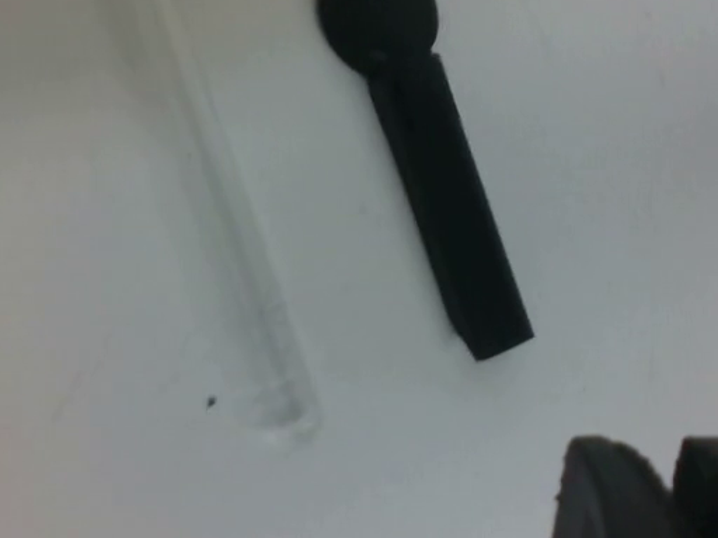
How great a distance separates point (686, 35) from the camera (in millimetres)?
335

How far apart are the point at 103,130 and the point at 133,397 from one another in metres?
0.07

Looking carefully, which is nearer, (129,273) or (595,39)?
(129,273)

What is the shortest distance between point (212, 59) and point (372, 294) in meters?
0.08

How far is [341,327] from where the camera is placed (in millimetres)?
250

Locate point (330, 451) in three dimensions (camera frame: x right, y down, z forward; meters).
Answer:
(-0.008, 0.052, 0.240)

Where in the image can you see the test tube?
[230,226]

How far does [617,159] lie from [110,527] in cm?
20.9

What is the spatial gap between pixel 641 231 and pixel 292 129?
13.1 centimetres

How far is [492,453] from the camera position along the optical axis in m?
0.26

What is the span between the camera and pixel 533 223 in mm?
285

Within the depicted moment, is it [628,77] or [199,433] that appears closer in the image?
[199,433]

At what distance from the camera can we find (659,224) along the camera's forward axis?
0.31m

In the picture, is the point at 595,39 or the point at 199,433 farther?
the point at 595,39

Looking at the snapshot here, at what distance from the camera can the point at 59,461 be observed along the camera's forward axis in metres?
0.21

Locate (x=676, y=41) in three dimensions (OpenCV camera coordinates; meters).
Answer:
(0.120, -0.086, 0.332)

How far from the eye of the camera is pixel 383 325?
0.26 metres

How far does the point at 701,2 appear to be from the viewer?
34.4 centimetres
